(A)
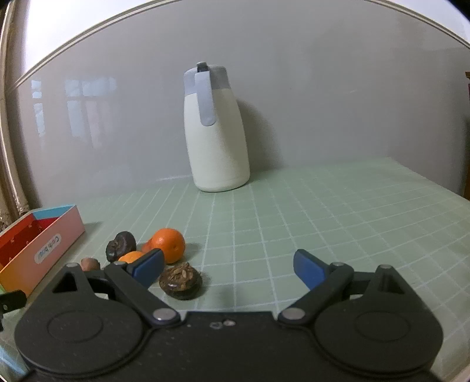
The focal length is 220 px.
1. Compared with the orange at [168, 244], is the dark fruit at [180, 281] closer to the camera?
Yep.
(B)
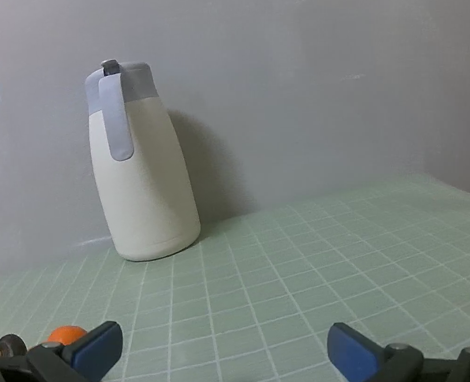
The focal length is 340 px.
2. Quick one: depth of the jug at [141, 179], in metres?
0.429 meters.
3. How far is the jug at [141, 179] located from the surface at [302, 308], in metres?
0.259 meters.
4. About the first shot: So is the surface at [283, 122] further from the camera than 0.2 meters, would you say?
Yep.
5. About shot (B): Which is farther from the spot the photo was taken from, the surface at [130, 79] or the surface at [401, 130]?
The surface at [401, 130].
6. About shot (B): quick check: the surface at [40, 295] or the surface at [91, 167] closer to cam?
The surface at [40, 295].
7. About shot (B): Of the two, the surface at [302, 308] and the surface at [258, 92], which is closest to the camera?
The surface at [302, 308].
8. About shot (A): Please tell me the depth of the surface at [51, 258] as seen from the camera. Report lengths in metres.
0.262 meters.
